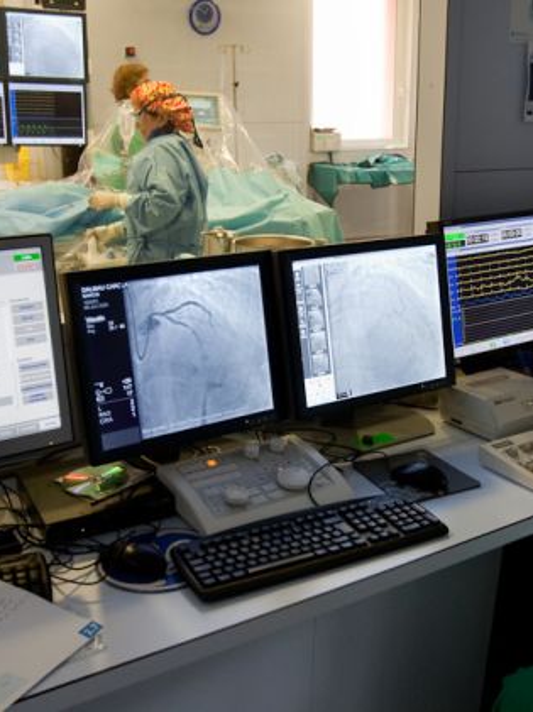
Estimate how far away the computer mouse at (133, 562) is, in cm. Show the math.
Opposite edges: (99, 560), (168, 565)
Real size ≈ 11.0 cm
Size in the image = √((168 − 99)² + (565 − 560)²) = 69 px
Focal length ≈ 830 px
Distance = focal length × real size / size in the image = 830 × 11.0 / 69 = 132.3 cm
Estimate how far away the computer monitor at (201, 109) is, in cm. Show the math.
Opposite edges: (203, 93), (203, 129)
Real size ≈ 19.0 cm
Size in the image = 129 − 93 = 36 px
Distance = focal length × real size / size in the image = 830 × 19.0 / 36 = 438.1 cm
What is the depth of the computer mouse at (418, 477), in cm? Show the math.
Opposite edges: (390, 471), (447, 486)
Real size ≈ 11.5 cm
Size in the image = √((447 − 390)² + (486 − 471)²) = 59 px
Distance = focal length × real size / size in the image = 830 × 11.5 / 59 = 161.8 cm
